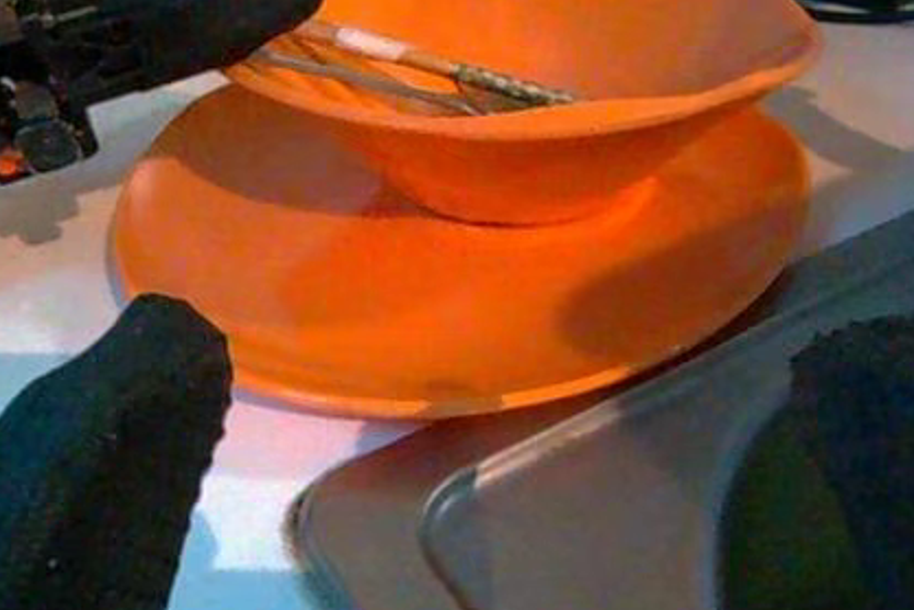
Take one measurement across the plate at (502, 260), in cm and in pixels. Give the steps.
Actual size ≈ 19.5 cm
Edge pixels: (112, 242), (779, 273)
Size in pixels = sqrt((779 - 112)^2 + (273 - 242)^2) = 668 px
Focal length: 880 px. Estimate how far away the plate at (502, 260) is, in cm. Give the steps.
Depth = focal length * actual size / size in pixels = 880 * 19.5 / 668 = 25.7 cm
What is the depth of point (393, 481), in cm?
19.7
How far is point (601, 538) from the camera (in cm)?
18.4
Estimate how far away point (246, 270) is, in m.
0.26
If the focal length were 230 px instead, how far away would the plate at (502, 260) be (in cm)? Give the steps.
Depth = focal length * actual size / size in pixels = 230 * 19.5 / 668 = 6.7 cm
